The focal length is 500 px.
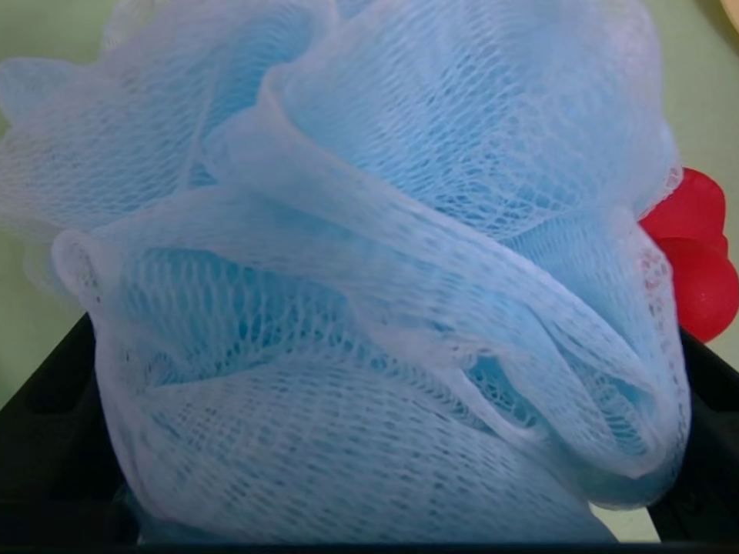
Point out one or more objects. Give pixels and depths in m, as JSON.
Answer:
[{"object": "pouf", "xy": [356, 292], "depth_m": 0.065}, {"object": "duck", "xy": [698, 262], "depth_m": 0.126}]

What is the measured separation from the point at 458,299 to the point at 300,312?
21 millimetres

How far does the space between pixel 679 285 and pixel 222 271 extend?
11.1 centimetres

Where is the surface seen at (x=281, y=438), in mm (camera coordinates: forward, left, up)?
(60, 11, -20)

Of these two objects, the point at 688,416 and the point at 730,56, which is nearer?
the point at 688,416

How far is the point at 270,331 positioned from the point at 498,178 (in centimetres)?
3.8

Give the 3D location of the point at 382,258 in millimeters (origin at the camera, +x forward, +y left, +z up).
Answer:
(65, -1, 2)

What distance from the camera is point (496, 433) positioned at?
0.06 meters

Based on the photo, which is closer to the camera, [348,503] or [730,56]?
[348,503]

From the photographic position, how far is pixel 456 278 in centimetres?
6.5

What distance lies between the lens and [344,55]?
0.224 ft

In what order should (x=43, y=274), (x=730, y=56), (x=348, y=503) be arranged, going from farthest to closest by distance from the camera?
(x=730, y=56) > (x=43, y=274) > (x=348, y=503)

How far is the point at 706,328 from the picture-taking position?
0.422 feet

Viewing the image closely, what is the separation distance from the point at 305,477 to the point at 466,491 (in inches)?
0.77

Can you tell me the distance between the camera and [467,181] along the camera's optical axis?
71 mm

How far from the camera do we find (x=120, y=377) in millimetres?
65

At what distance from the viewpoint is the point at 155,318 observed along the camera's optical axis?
0.07m

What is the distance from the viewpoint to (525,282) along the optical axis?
6.7 centimetres
